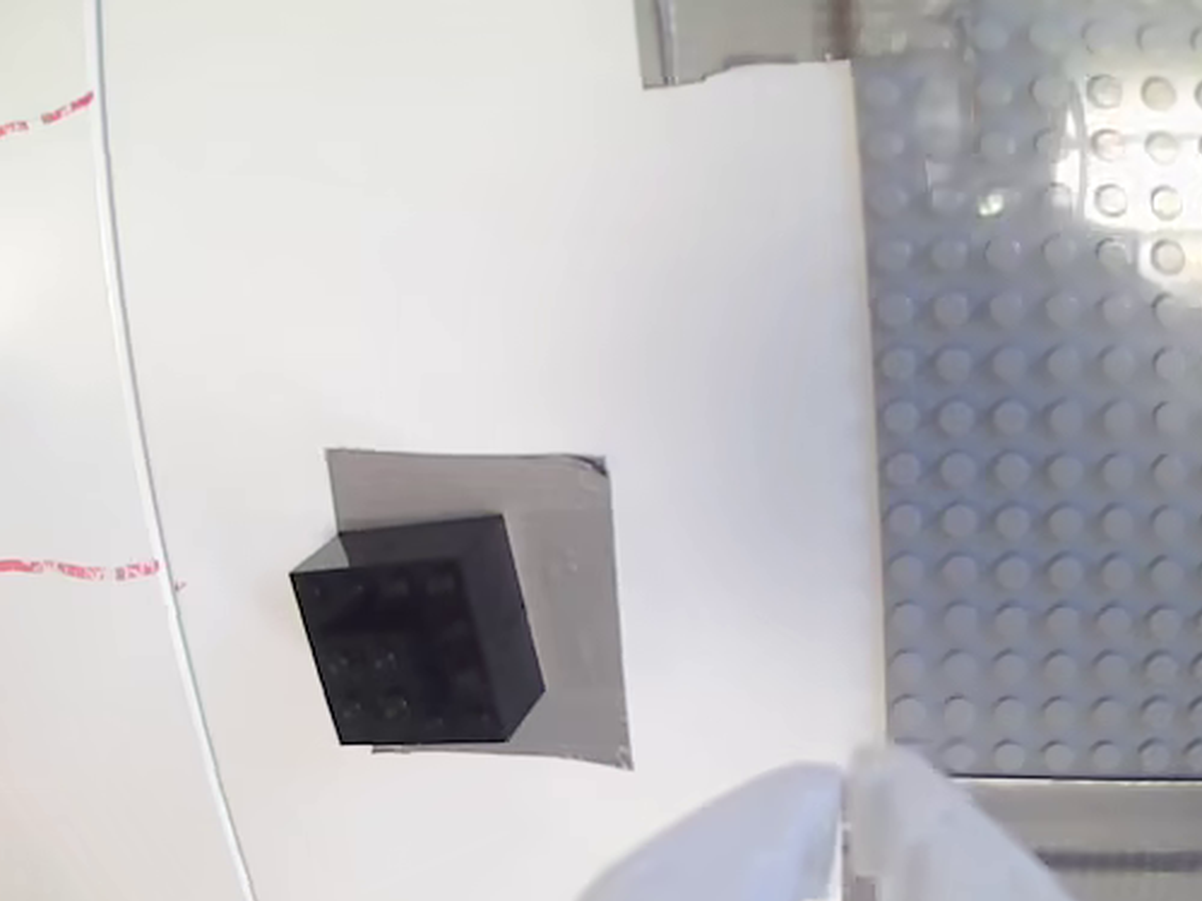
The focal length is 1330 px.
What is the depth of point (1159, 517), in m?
0.189
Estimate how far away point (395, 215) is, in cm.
20.1
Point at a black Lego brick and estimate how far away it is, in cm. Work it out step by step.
Position in the image: (414, 618)
Opposite edges: (392, 526), (444, 743)
Apparent span = sqrt((444 - 392)^2 + (743 - 526)^2) = 223 px
Real span: about 3.7 cm
Distance = focal length * real span / apparent span = 1330 * 3.7 / 223 = 22.1 cm
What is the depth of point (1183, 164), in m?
0.172
